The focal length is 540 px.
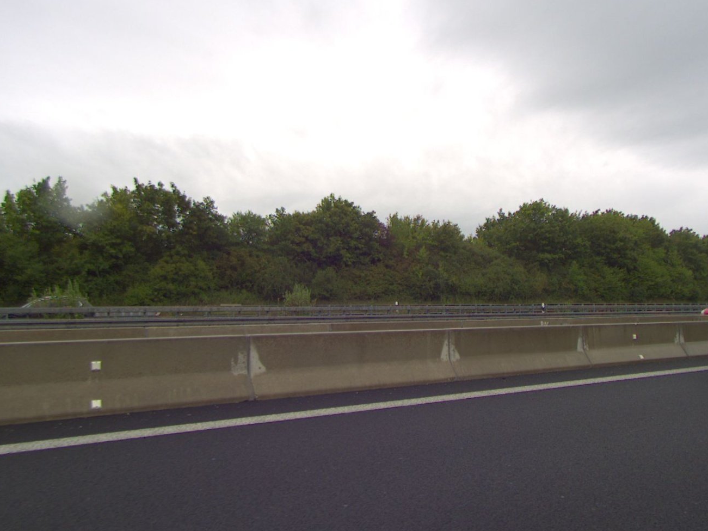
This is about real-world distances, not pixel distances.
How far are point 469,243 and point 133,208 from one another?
40.2 meters

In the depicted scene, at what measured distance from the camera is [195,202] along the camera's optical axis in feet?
172

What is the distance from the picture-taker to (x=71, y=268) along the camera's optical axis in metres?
48.1

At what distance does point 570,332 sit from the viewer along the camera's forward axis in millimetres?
10642

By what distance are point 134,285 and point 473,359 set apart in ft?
148

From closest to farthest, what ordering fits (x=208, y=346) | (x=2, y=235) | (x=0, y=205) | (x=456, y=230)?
(x=208, y=346) < (x=2, y=235) < (x=0, y=205) < (x=456, y=230)

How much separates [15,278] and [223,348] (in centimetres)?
4772

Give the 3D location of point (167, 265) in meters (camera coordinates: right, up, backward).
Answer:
(-17.27, 0.03, -49.24)

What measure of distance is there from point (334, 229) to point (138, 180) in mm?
22626

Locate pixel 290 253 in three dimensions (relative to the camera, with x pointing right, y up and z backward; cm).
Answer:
(-682, 126, -5734)

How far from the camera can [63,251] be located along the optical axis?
4798 centimetres

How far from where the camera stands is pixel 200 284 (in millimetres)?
51886

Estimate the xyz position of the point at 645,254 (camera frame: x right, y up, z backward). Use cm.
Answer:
(4102, 144, -7717)

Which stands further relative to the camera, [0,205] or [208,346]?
[0,205]

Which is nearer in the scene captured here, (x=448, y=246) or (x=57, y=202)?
(x=57, y=202)

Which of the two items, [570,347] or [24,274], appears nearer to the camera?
[570,347]

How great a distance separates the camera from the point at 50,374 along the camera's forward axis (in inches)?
228

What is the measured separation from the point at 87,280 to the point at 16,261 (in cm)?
572

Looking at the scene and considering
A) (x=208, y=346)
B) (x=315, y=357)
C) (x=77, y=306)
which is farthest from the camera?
(x=77, y=306)

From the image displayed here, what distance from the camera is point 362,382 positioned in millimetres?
7805

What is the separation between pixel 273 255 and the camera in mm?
54249

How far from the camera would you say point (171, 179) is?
180 feet

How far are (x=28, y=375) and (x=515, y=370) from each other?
7374 millimetres
